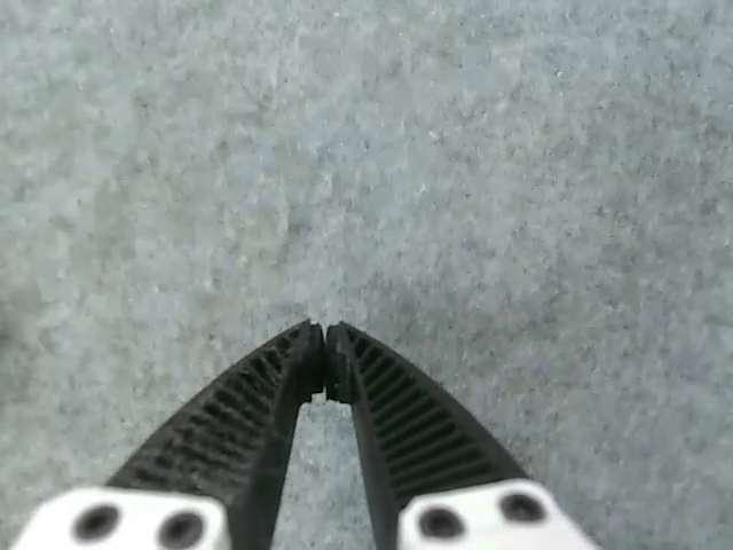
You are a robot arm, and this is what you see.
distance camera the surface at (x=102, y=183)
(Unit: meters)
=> 0.157 meters
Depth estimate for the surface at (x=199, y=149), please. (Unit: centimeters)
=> 15.9 centimeters
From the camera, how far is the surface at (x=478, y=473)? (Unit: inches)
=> 3.6 inches
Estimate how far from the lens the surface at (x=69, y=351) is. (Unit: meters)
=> 0.149 meters
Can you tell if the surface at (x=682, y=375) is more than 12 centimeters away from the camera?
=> yes
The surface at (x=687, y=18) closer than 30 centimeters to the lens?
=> yes
